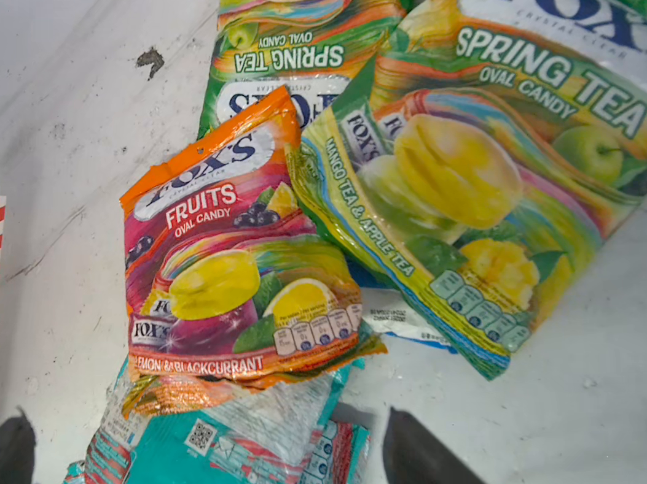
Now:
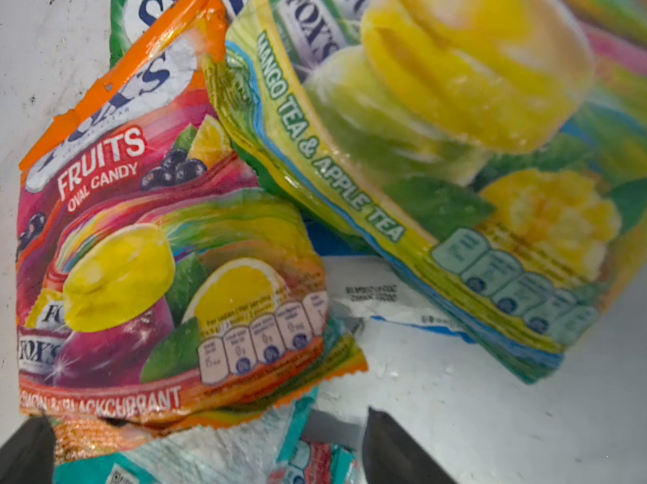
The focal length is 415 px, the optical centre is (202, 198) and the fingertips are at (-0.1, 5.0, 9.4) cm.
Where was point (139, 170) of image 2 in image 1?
[231, 214]
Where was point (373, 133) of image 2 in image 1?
[398, 208]
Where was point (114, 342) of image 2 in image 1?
[212, 327]
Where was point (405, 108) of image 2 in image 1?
[418, 196]
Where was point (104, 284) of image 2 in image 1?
[205, 288]
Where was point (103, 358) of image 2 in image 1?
[204, 337]
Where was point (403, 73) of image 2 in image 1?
[418, 176]
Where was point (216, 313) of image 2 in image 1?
[287, 313]
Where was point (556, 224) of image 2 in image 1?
[502, 272]
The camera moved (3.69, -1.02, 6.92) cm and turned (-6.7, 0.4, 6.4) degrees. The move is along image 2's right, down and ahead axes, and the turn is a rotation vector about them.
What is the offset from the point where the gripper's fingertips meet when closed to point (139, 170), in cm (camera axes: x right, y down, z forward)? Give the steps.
Same point in image 1: (231, 214)
Lens distortion: small
With the camera's turn undone = (231, 214) rotated by (6.7, -0.4, -6.4) degrees = (227, 162)
Disparity in x = 227 - 139 = 88 px
Pixels from centre = 227 - 202 = 25 px
Depth = (focal length · move right - pixels from centre · move ahead) / disparity = (415 · 3.69 - 25 · 6.92) / 88 = (1531.35 - 173) / 88 = 1358.35 / 88 = 15.4 cm
Right of the camera = (x - centre x) · depth / focal length = (139 - 202) · 15.4 / 415 = -2.3 cm
Down from the camera = (y - centre y) · depth / focal length = (170 - 198) · 15.4 / 415 = -1.0 cm
Offset = (right, down, depth) - fingertips = (-2.3, -1.0, 15.4) - (-0.1, 5.0, 9.4) = (-2.2, -6.0, 6.0) cm
Between the fingers? no
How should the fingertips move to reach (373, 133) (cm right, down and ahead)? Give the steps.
Same point in image 1: (398, 208)
Lens distortion: small
With the camera's turn undone = (398, 208) rotated by (6.7, -0.4, -6.4) degrees = (393, 138)
Disparity in x = 393 - 373 = 20 px
Pixels from centre = 393 - 202 = 191 px
Depth = (focal length · move right - pixels from centre · move ahead) / disparity = (415 · 3.69 - 191 · 6.92) / 20 = (1531.35 - 1321.72) / 20 = 209.63 / 20 = 10.5 cm
Right of the camera = (x - centre x) · depth / focal length = (373 - 202) · 10.5 / 415 = 4.3 cm
Down from the camera = (y - centre y) · depth / focal length = (133 - 198) · 10.5 / 415 = -1.6 cm
Offset = (right, down, depth) - fingertips = (4.3, -1.6, 10.5) - (-0.1, 5.0, 9.4) = (4.4, -6.6, 1.1) cm
Between the fingers? no
